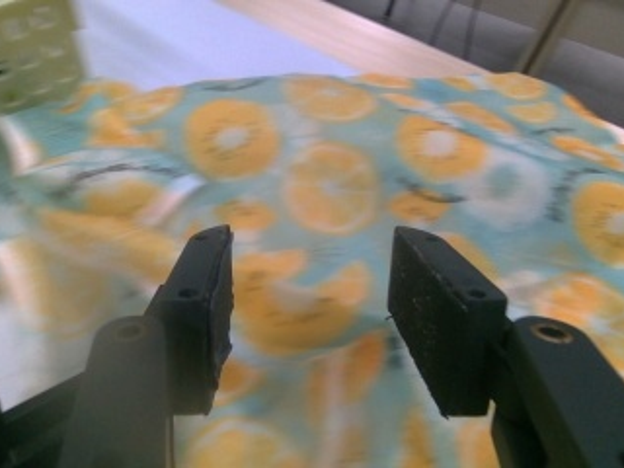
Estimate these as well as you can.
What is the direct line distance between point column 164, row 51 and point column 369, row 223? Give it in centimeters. Looks like 20.7 centimeters.
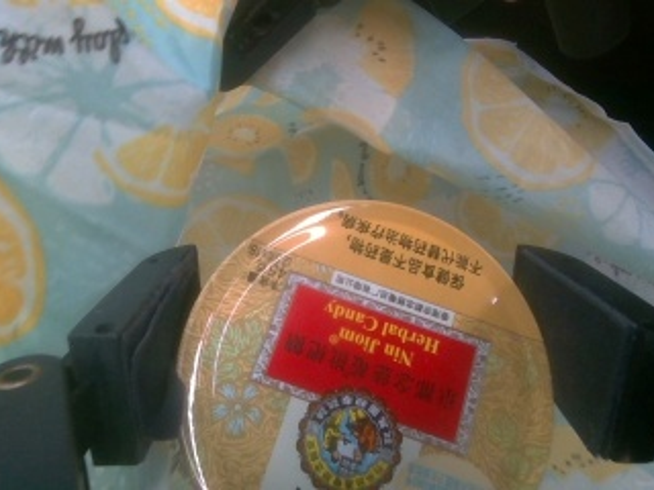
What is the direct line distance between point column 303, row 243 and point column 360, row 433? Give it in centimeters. Looks like 3.3 centimeters.
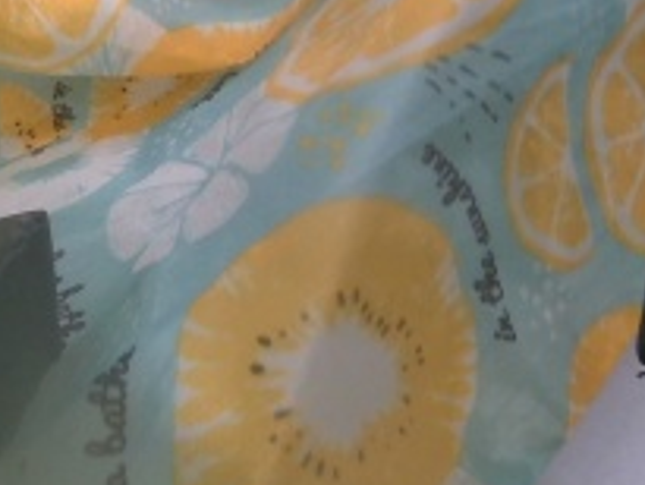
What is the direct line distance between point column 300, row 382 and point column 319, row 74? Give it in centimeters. Looks like 4.9 centimeters.
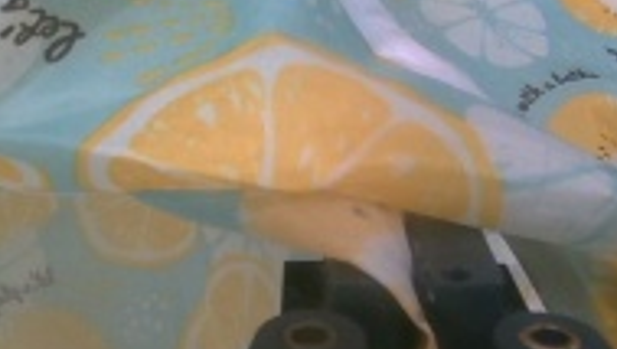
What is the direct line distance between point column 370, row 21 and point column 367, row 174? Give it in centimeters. Looks like 3.3 centimeters.
